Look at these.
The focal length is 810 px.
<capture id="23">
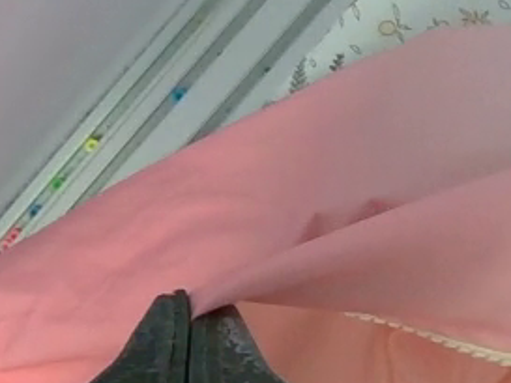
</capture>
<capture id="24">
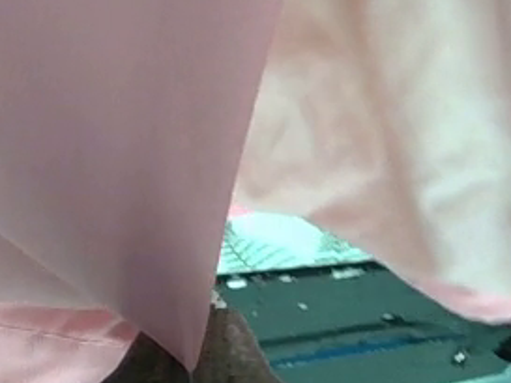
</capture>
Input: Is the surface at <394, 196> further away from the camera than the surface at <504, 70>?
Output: yes
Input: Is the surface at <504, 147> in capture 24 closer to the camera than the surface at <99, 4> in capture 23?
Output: yes
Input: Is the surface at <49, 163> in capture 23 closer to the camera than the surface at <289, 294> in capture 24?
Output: no
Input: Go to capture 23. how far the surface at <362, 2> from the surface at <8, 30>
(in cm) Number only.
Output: 18.3
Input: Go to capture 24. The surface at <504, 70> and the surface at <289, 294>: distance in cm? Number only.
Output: 14.6
